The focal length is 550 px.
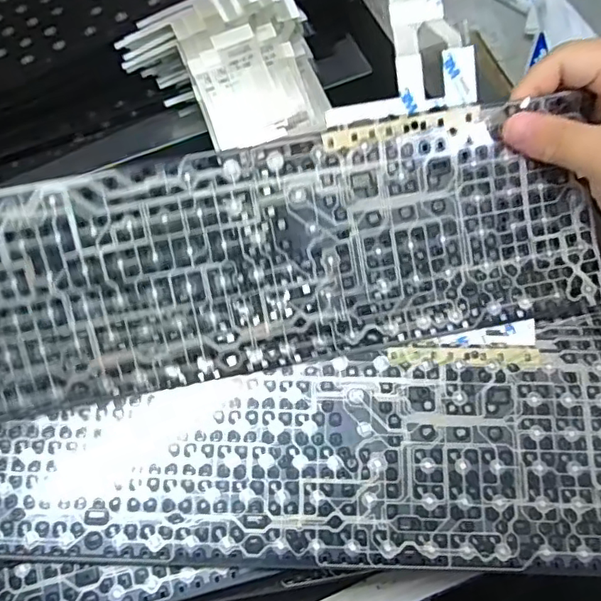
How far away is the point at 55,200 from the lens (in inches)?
11.59

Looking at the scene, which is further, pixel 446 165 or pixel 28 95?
pixel 28 95

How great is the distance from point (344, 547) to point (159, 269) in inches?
7.07

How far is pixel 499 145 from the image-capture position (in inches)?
12.69

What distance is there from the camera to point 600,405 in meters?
0.309

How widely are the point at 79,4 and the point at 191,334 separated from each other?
275mm

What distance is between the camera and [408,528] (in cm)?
28.4

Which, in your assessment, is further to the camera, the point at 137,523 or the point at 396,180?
the point at 396,180

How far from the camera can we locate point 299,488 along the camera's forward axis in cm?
29.2

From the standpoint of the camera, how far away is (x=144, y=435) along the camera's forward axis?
30.3 centimetres

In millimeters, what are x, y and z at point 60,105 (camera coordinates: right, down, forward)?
(-177, -140, 423)

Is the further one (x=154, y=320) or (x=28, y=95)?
(x=28, y=95)

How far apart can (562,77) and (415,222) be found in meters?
0.102

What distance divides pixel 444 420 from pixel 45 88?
35.9 centimetres

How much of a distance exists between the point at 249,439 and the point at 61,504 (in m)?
0.107

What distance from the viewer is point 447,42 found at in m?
0.305

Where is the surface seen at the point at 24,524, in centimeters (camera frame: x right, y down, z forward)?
(-14.9, 12.1, 28.3)

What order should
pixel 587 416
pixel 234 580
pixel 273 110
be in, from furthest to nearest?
pixel 273 110
pixel 587 416
pixel 234 580

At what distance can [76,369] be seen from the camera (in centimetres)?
30.5

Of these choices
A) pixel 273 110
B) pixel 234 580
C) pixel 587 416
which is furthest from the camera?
pixel 273 110

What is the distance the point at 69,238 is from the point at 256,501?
0.172 metres

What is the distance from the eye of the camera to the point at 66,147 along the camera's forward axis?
0.443 meters

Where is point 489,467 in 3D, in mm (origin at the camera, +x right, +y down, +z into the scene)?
(103, 93, 297)
